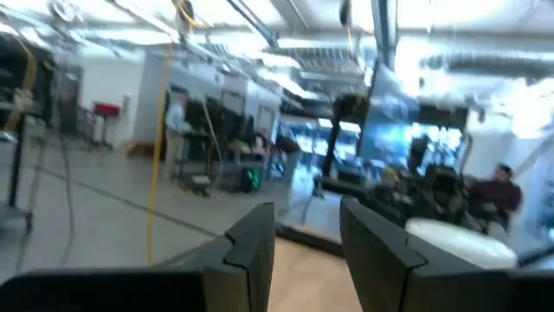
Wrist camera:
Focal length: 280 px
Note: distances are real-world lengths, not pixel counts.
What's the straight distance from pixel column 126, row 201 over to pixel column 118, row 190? About 0.5 metres.
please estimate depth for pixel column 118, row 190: Somewhere near 3.8 metres.
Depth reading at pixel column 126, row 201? About 3.5 metres.
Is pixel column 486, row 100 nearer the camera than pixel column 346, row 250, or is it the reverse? Pixel column 346, row 250 is nearer.
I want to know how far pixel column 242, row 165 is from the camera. 5.3 metres from the camera.
